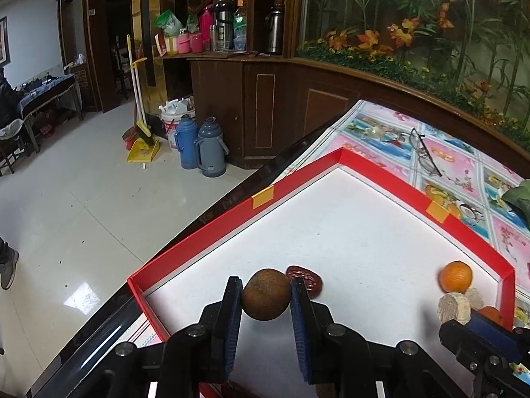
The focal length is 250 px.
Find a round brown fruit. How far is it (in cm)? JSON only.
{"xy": [267, 291], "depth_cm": 10.6}
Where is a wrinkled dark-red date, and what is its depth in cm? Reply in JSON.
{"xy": [313, 282], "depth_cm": 15.4}
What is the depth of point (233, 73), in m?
1.127
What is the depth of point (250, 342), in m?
0.139
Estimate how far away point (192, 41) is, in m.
1.195
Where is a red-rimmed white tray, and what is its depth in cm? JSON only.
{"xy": [344, 219], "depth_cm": 21.9}
